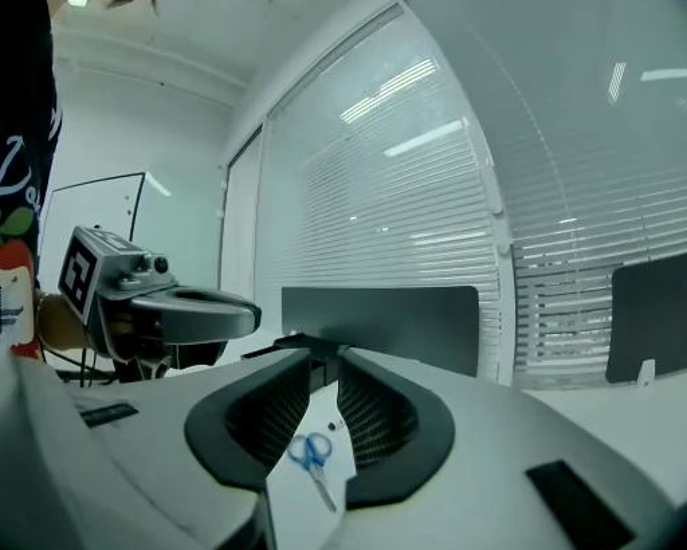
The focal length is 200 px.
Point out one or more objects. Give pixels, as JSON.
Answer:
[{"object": "scissors", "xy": [313, 456]}]

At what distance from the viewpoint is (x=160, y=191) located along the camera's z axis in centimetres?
144.0

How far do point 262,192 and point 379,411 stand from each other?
140.9 centimetres

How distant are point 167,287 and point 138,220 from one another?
7.059 feet

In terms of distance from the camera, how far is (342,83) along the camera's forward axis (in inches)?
29.06

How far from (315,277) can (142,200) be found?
6.546 feet

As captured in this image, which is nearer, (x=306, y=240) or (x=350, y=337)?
(x=350, y=337)

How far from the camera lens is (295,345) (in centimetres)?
64.2

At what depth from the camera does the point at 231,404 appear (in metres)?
0.053

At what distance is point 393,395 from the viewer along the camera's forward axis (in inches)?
2.96

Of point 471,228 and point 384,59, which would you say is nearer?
point 471,228

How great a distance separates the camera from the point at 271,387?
0.249 feet

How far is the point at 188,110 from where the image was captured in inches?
60.07

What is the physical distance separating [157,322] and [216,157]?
2514 mm

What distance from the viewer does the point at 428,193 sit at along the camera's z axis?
1.742 feet

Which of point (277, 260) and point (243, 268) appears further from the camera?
point (243, 268)

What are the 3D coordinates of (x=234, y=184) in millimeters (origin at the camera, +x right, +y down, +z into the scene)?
(-1147, -931, 1803)

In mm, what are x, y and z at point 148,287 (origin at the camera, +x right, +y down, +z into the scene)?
(-182, 19, 144)
